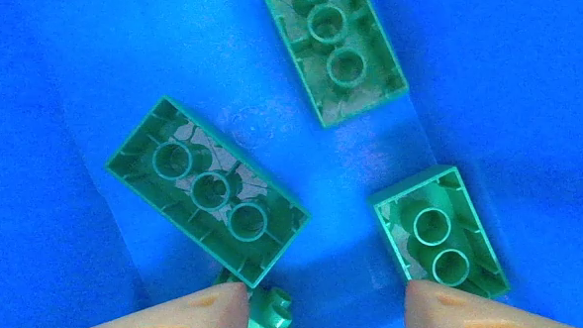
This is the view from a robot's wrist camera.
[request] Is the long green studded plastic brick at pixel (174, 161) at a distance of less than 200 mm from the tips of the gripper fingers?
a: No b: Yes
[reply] b
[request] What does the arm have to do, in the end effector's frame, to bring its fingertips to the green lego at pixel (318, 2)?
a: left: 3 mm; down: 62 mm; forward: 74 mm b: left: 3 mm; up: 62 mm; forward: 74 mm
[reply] b
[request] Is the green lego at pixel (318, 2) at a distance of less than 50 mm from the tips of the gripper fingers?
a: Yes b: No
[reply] b
